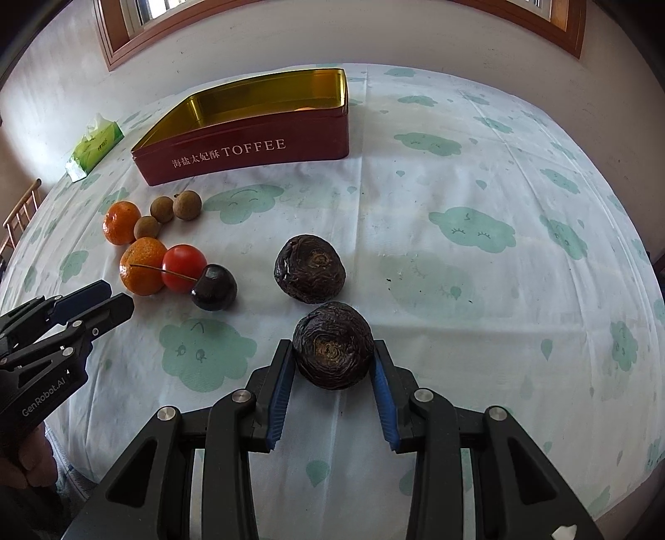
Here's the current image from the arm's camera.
How far away does the point at (431, 256) sit from the point where this was shot, in metres? Return JSON.
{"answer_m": 0.155}
What's the distance to the point at (193, 106) from the camera position, in metres? Return JSON.
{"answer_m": 0.280}
Estimate how far from the lens the point at (314, 334) is. [metres] Return JSON.
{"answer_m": 0.106}
camera to the point at (125, 279) distance pls
[metres] Return JSON.
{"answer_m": 0.133}
